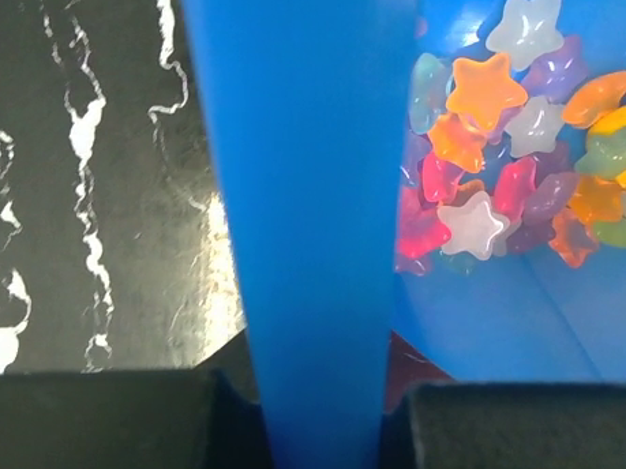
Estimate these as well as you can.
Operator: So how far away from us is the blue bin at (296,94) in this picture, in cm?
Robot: About 3 cm
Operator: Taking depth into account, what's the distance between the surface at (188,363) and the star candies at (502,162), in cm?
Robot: About 17 cm
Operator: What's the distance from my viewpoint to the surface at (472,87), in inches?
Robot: About 6 in
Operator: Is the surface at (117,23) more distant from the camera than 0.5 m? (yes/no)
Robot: No
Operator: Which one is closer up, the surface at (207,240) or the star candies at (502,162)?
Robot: The star candies at (502,162)
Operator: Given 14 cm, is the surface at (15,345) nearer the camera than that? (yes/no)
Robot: No
